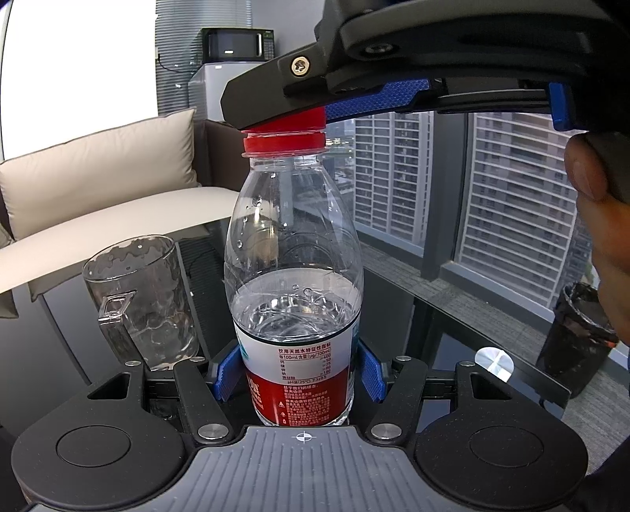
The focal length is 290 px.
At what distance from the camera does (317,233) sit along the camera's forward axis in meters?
0.10

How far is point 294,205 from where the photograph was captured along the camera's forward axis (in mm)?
101

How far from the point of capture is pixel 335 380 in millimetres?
123

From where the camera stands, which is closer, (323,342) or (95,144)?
(323,342)

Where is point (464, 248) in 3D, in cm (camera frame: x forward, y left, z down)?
(112.6, -69.2, -11.8)

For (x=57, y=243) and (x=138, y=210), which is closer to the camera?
(x=57, y=243)

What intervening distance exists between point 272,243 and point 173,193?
3.682 feet

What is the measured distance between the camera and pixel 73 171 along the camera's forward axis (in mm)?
847

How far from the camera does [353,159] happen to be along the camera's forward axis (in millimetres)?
1380

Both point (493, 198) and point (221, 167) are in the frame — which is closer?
point (493, 198)

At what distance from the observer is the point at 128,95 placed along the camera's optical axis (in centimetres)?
108.4

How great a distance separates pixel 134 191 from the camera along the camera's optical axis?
103.3 cm

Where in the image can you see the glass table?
(453, 327)

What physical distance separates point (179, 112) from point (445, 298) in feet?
4.46

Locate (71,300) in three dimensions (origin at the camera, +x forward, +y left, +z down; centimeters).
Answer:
(33.1, 33.3, 3.5)

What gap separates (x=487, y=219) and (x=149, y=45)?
179.1 centimetres

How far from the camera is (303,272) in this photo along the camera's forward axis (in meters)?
0.10

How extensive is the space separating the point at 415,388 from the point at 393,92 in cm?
11.0
